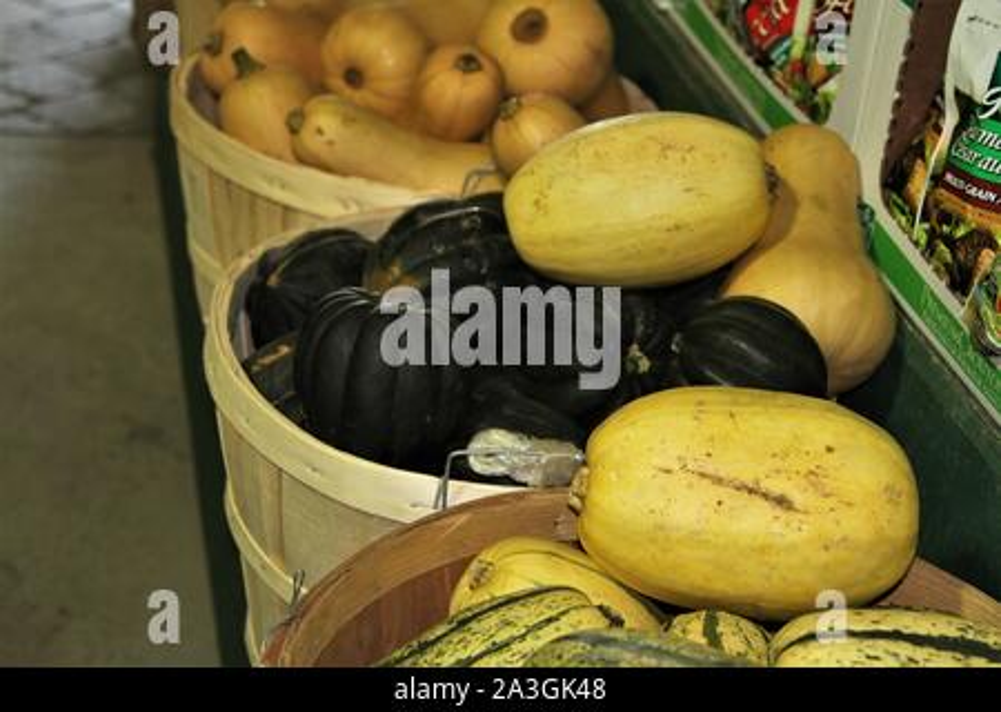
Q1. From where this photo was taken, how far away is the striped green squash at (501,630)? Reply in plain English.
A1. I'd estimate 1.19 meters.

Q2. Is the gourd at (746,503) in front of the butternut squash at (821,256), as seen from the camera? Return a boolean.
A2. true

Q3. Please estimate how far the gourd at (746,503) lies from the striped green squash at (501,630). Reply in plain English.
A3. The distance is about 0.18 meters.

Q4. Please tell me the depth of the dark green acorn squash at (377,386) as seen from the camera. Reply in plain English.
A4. Its depth is about 1.49 meters.

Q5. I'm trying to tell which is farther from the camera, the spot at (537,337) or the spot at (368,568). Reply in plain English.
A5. The spot at (537,337), by depth.

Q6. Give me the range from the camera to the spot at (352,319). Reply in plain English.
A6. Depth: 1.52 meters.

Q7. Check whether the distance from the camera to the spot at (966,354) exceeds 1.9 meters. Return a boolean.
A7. false

